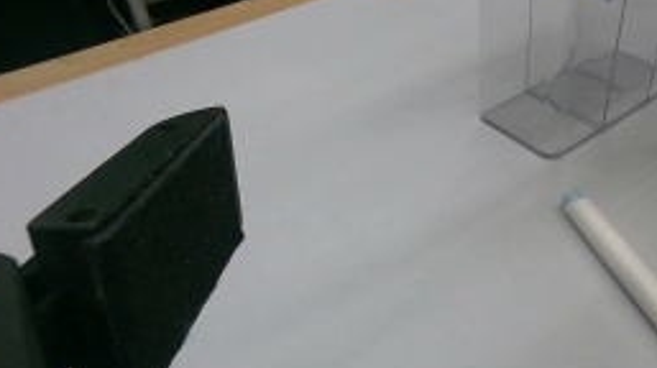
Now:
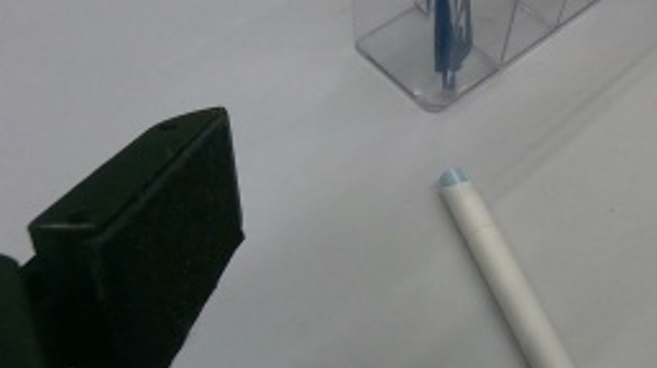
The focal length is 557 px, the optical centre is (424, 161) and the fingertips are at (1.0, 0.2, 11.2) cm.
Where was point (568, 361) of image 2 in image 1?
out of view
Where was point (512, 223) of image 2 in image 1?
[630, 232]
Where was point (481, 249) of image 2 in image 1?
[604, 246]
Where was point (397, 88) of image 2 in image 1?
[518, 144]
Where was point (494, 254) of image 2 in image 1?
[616, 246]
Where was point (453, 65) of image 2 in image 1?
[563, 126]
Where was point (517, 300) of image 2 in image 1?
[642, 282]
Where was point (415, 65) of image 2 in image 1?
[532, 128]
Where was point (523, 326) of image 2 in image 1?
[650, 302]
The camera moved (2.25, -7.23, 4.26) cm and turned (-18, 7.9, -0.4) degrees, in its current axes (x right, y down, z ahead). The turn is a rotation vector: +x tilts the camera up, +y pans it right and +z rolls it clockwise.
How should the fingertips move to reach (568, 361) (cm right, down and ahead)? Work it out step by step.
Same point in image 1: out of view, so can't triangulate
Estimated depth ≈ 18.1 cm
Right of the camera = (x - centre x) · depth / focal length = (568 - 424) · 18.1 / 557 = 4.7 cm
Down from the camera = (y - centre y) · depth / focal length = (361 - 161) · 18.1 / 557 = 6.5 cm
Offset = (right, down, depth) - fingertips = (4.7, 6.5, 18.1) - (1.0, 0.2, 11.2) = (3.7, 6.3, 6.9) cm
Is that point where the fingertips would close? no
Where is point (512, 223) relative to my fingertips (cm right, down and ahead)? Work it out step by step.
Same point in image 1: (630, 232)
Lens distortion: small
Corrected for the turn = (630, 232) rotated by (18, -7.9, 0.4) degrees = (547, 57)
Shift in y = 57 - 223 = -166 px
Pixels from centre = 57 - 161 = -104 px
Depth = (focal length · move down - pixels from centre · move ahead) / shift = (557 · (-7.23) - (-104) · 4.26) / (-166) = (-4027.11 - (-443.04)) / (-166) = -3584.07 / (-166) = 21.6 cm
Right of the camera = (x - centre x) · depth / focal length = (512 - 424) · 21.6 / 557 = 3.4 cm
Down from the camera = (y - centre y) · depth / focal length = (223 - 161) · 21.6 / 557 = 2.4 cm
Offset = (right, down, depth) - fingertips = (3.4, 2.4, 21.6) - (1.0, 0.2, 11.2) = (2.4, 2.2, 10.4) cm
Is that point where the fingertips would close? no
